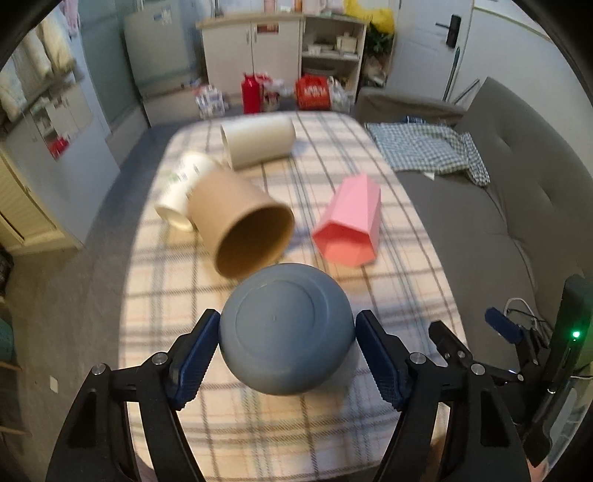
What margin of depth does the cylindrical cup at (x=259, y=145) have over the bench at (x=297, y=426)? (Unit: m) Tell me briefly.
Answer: by 0.132 metres
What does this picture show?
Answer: A gripper holds a grey, round-ended object above a table with a plaid cover, where several cups and containers lie on their sides.
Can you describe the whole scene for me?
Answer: A table with a checked cloth stands in a room beside a dark grey sofa, with several containers tipped over on it and a black gripper reaching in from the near side. Behind the table are white cabinets, some shelves and a white door. A few red items sit toward the far end of the table.
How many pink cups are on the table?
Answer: Just one.
